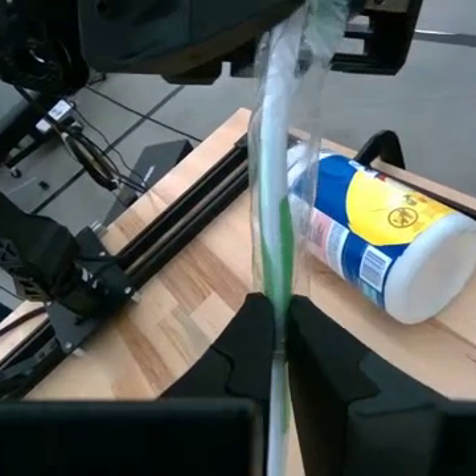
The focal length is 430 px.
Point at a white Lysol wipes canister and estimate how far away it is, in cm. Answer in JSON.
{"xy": [399, 243], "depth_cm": 35.0}
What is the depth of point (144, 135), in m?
2.786
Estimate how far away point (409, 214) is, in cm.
36.1
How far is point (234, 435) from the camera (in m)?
0.035
